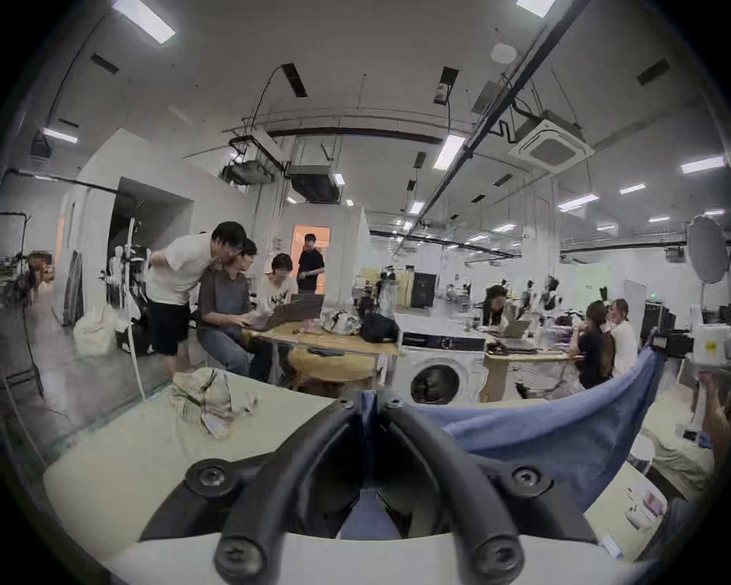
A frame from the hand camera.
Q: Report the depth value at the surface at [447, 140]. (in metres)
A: Its depth is about 2.665 metres.
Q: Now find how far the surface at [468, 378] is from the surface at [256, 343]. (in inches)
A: I'd say 61.6 inches.
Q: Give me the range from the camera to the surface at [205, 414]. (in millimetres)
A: I'd say 534 millimetres.
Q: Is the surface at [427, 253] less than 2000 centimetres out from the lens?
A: yep
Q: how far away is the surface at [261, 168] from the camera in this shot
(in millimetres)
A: Its depth is about 4416 millimetres.
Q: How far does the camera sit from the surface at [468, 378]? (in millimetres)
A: The camera is 1277 millimetres from the surface at [468, 378].
